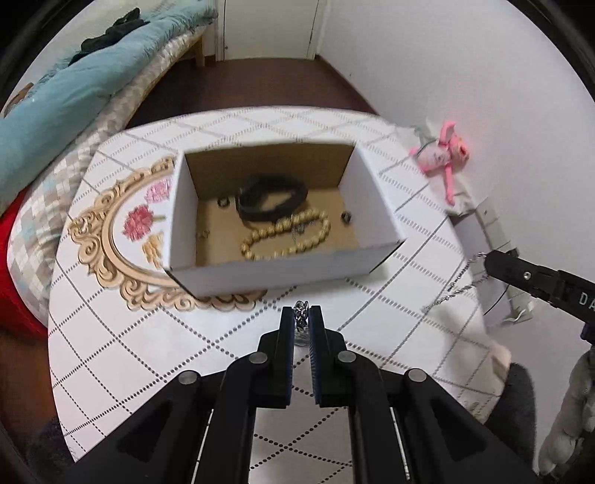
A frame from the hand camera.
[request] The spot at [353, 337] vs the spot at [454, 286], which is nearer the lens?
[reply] the spot at [353, 337]
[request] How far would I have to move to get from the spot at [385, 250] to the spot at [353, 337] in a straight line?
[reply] 8.8 centimeters
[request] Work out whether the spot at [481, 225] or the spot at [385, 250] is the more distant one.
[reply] the spot at [481, 225]
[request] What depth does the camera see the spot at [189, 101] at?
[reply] 107.1 centimeters
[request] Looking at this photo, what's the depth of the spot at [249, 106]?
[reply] 109.2 centimeters
